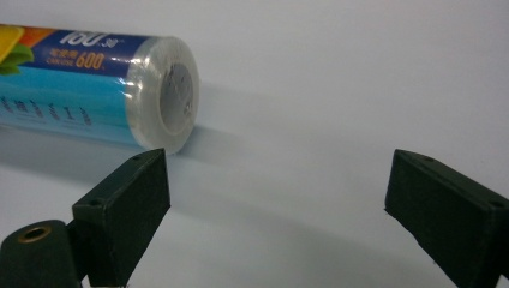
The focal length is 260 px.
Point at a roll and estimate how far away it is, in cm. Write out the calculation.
Pixel: (101, 87)
Edges: (94, 139), (101, 32)
Size in the image = sqrt((101 - 94)**2 + (139 - 32)**2) = 107 px
True size ~ 5.4 cm
Distance = focal length * true size / size in the image = 260 * 5.4 / 107 = 13.1 cm
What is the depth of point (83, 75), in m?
0.122
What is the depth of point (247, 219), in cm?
13.8
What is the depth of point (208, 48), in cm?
23.4
